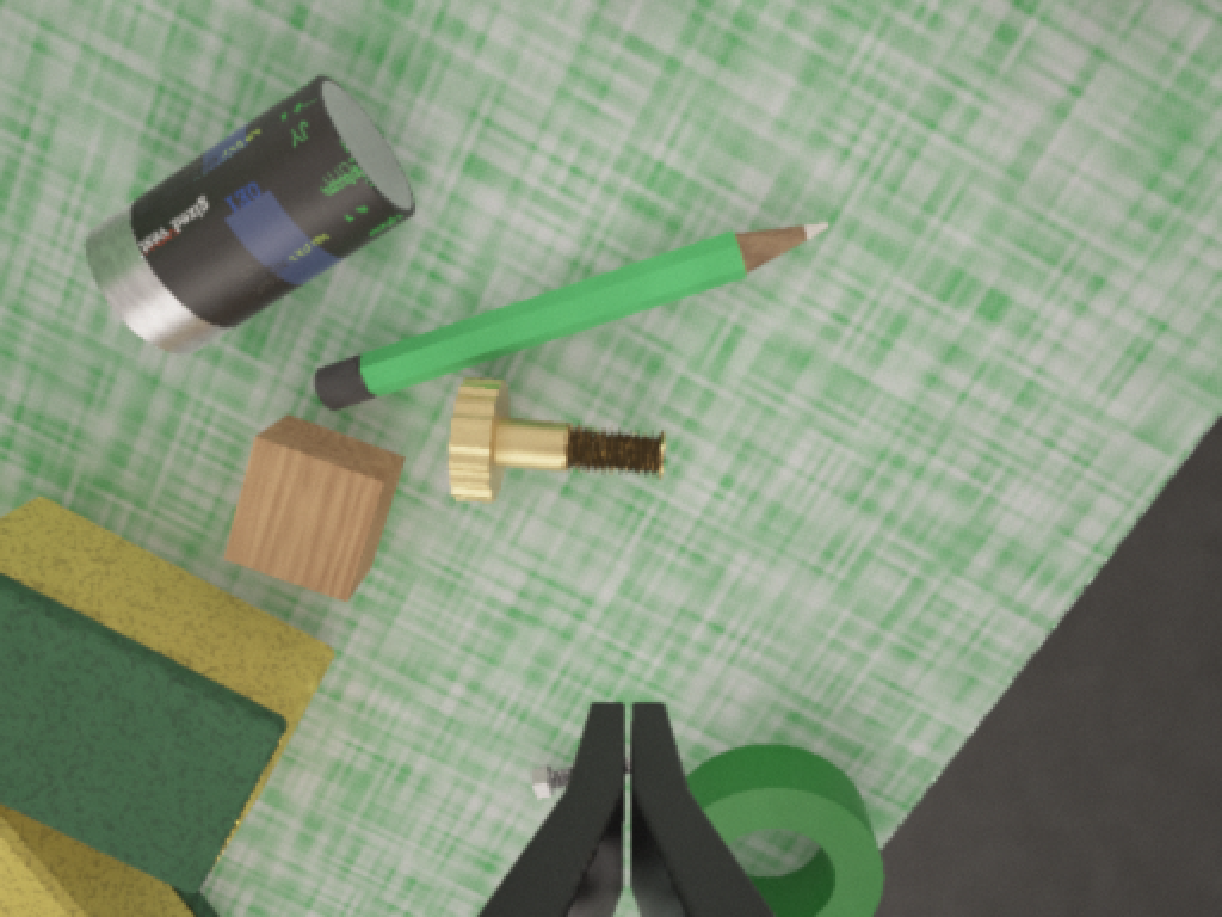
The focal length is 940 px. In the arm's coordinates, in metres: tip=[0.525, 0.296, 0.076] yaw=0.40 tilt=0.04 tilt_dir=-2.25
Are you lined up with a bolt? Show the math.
Bolt: pixel (531, 445)
Where the gripper would land: (647, 457)
Offset right in the image ≈ -0.026 m
Offset up in the image ≈ 0.010 m
Image right, in the arm's axes = (cos(yaw), sin(yaw)) = (cos(0.40), sin(0.40)) = (0.921, 0.389)
Image up, in the arm's axes = (-sin(yaw), cos(yaw)) = (-0.389, 0.921)
Move = offset right × image right + offset up × image up = -0.026 × (0.921, 0.389) + 0.010 × (-0.389, 0.921) = (-0.028, -0.001) m
New position = tip + move = (0.525, 0.296) + (-0.028, -0.001) = (0.497, 0.295) m
Distance to move = √((-0.028)² + (-0.001)²) = 0.028 m
Lined up (within 0.02 m)? 0.028 ≥ 0.02, so no
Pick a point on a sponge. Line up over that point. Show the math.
Sponge: pixel (137, 696)
Where the gripper would land: (647, 457)
Offset right in the image ≈ -0.116 m
Offset up in the image ≈ -0.045 m
Image right, in the arm's axes = (cos(yaw), sin(yaw)) = (cos(0.40), sin(0.40)) = (0.921, 0.389)
Image up, in the arm's axes = (-sin(yaw), cos(yaw)) = (-0.389, 0.921)
Move = offset right × image right + offset up × image up = -0.116 × (0.921, 0.389) + (-0.045) × (-0.389, 0.921) = (-0.089, -0.087) m
New position = tip + move = (0.525, 0.296) + (-0.089, -0.087) = (0.436, 0.209) m
Distance to move = √((-0.089)² + (-0.087)²) = 0.124 m
Lined up before moving (within 0.02 m)? 0.124 ≥ 0.02, so no
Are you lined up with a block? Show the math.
Block: pixel (313, 507)
Where the gripper would land: (647, 457)
Offset right in the image ≈ -0.078 m
Offset up in the image ≈ -0.006 m
Image right, in the arm's axes = (cos(yaw), sin(yaw)) = (cos(0.40), sin(0.40)) = (0.921, 0.389)
Image up, in the arm's axes = (-sin(yaw), cos(yaw)) = (-0.389, 0.921)
Move = offset right × image right + offset up × image up = -0.078 × (0.921, 0.389) + (-0.006) × (-0.389, 0.921) = (-0.070, -0.036) m
New position = tip + move = (0.525, 0.296) + (-0.070, -0.036) = (0.455, 0.260) m
Distance to move = √((-0.070)² + (-0.036)²) = 0.079 m
Lined up (within 0.02 m)? 0.079 ≥ 0.02, so no
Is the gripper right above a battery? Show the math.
Battery: pixel (249, 220)
Where the gripper would land: (647, 457)
Offset right in the image ≈ -0.079 m
Offset up in the image ≈ 0.059 m
Image right, in the arm's axes = (cos(yaw), sin(yaw)) = (cos(0.40), sin(0.40)) = (0.921, 0.389)
Image up, in the arm's axes = (-sin(yaw), cos(yaw)) = (-0.389, 0.921)
Move = offset right × image right + offset up × image up = -0.079 × (0.921, 0.389) + 0.059 × (-0.389, 0.921) = (-0.096, 0.024) m
New position = tip + move = (0.525, 0.296) + (-0.096, 0.024) = (0.429, 0.320) m
Distance to move = √((-0.096)² + 0.024²) = 0.099 m
Lined up (within 0.02 m)? 0.099 ≥ 0.02, so no
